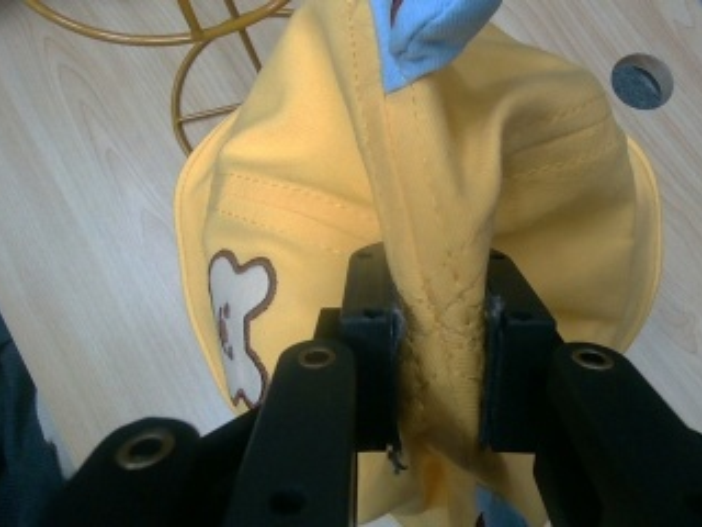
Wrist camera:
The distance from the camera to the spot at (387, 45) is 7.7 cm.
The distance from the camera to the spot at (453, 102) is 8.8 cm.
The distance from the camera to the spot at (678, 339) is 33.1 cm.
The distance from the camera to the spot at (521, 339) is 7.6 cm.
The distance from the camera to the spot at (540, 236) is 13.4 cm.
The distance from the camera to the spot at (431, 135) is 8.0 cm.
